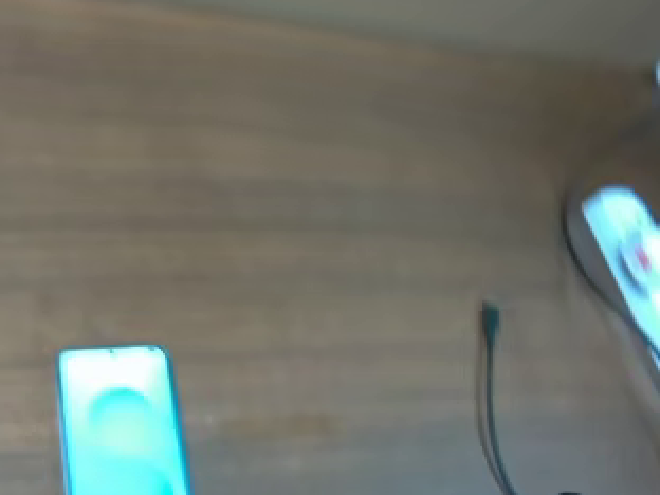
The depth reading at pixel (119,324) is 42.7 cm.
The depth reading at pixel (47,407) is 38.0 cm.
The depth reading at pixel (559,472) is 52.7 cm.
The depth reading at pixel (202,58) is 58.3 cm.
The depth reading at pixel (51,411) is 38.0 cm.
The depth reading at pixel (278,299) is 49.4 cm.
